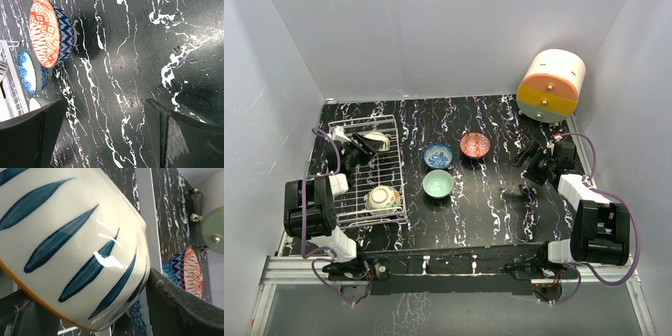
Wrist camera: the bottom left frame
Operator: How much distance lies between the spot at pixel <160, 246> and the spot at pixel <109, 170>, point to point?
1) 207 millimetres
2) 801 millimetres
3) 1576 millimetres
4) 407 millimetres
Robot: 1
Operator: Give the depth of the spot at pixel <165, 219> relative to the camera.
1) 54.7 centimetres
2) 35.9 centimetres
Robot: 1
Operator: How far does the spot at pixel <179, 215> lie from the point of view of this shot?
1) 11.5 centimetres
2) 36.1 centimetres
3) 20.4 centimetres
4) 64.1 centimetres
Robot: 4
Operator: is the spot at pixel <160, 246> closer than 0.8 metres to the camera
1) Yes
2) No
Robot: 1
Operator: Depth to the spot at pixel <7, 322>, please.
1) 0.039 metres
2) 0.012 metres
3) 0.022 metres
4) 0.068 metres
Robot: 4
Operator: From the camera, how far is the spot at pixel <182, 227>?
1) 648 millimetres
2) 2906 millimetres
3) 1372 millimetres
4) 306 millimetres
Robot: 1
